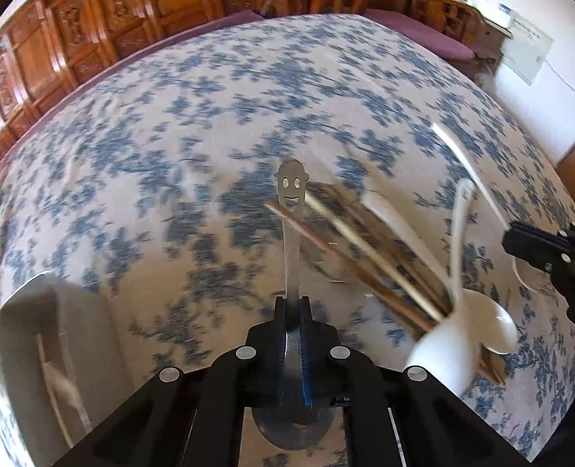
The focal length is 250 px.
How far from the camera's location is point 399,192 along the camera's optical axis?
177mm

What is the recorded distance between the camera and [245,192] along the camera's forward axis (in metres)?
0.180

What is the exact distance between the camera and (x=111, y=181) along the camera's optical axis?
0.645ft

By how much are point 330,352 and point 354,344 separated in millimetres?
63

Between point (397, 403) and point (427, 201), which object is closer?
point (397, 403)

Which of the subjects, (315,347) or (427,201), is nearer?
(315,347)

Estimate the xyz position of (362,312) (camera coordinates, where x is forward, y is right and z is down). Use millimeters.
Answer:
(140, 45, 47)

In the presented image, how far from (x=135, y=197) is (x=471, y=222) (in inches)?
11.25

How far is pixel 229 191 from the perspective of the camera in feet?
0.596

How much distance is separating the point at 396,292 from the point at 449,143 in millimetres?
102

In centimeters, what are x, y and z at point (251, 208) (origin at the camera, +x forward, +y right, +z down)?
(17.4, -2.6, -1.8)

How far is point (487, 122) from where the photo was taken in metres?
0.228

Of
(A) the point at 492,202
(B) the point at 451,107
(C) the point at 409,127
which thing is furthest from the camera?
(B) the point at 451,107

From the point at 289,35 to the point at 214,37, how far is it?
0.150m

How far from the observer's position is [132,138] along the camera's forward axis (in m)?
0.223

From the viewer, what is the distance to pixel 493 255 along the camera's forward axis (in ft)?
0.491

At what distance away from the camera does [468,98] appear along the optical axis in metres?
0.252
